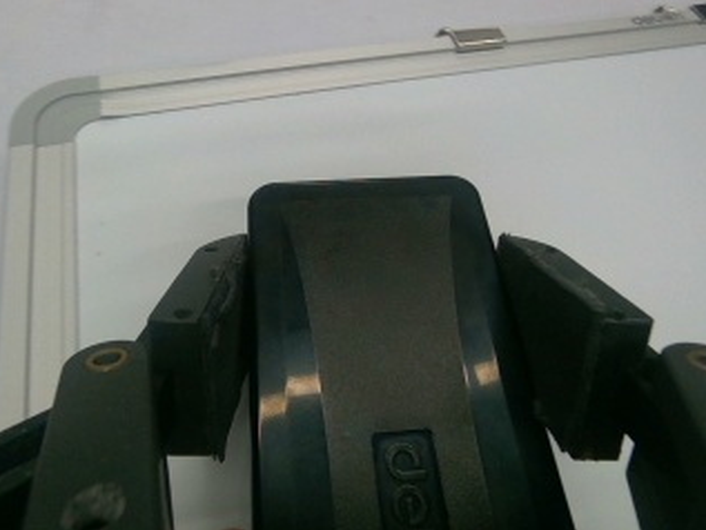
The actual distance between the eraser at pixel (x=375, y=355) and pixel (x=482, y=116) is close to 11 cm.
The eraser at pixel (x=375, y=355) lies at roughly 8 cm from the camera.
Seen from the camera, pixel (x=310, y=228) lies at a depth of 9 cm.
From the look of it, pixel (x=482, y=116) is 16 cm from the camera.
Looking at pixel (x=678, y=263) and pixel (x=410, y=243), the camera sits closer to pixel (x=410, y=243).
The distance of pixel (x=524, y=194) from pixel (x=695, y=332) is about 6 cm.
